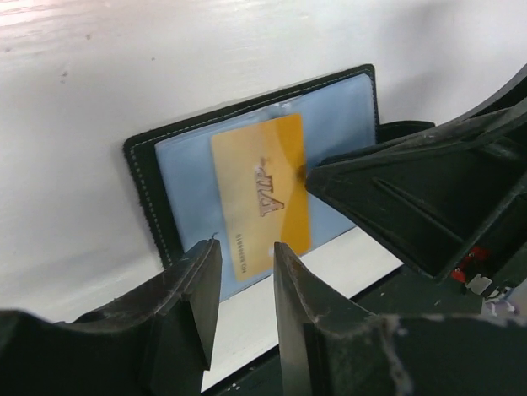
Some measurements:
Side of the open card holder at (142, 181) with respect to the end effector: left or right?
left
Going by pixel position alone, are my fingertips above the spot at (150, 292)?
yes
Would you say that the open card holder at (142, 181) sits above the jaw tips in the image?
yes
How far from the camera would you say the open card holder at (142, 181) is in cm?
16.6 centimetres
